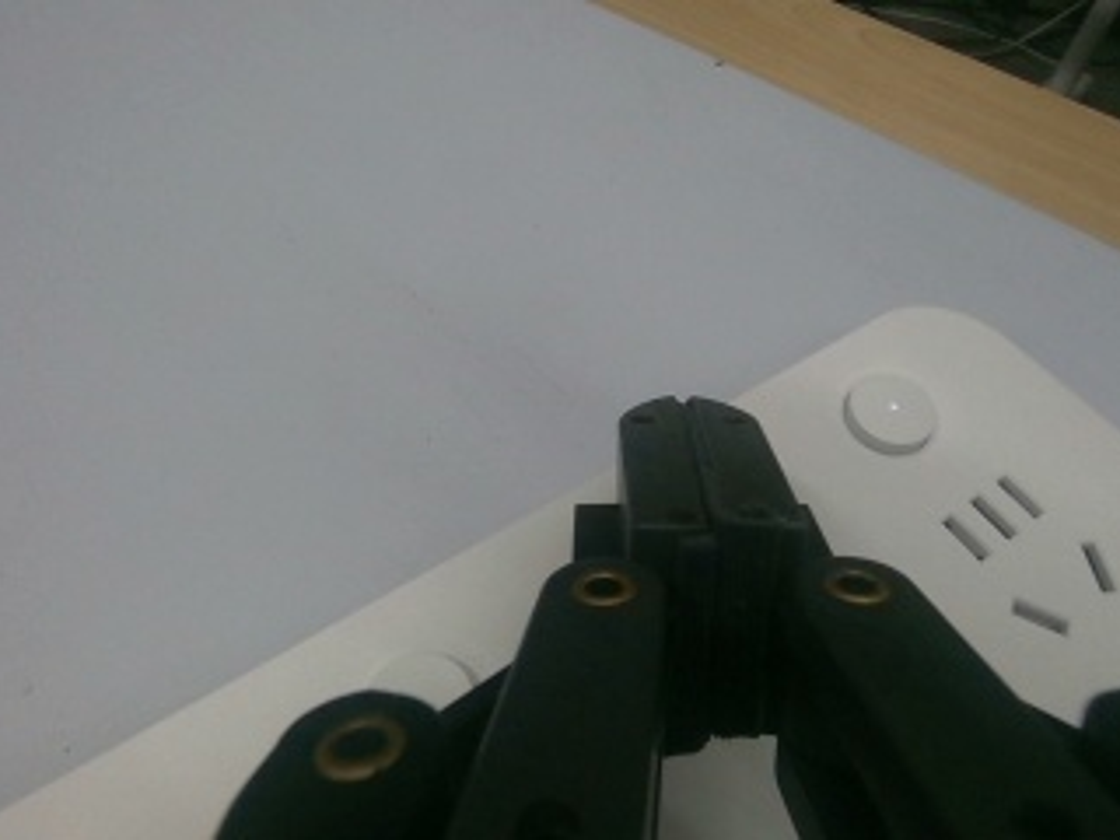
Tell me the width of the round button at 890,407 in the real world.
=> 15 millimetres
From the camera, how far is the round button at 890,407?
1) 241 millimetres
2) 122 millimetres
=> 2
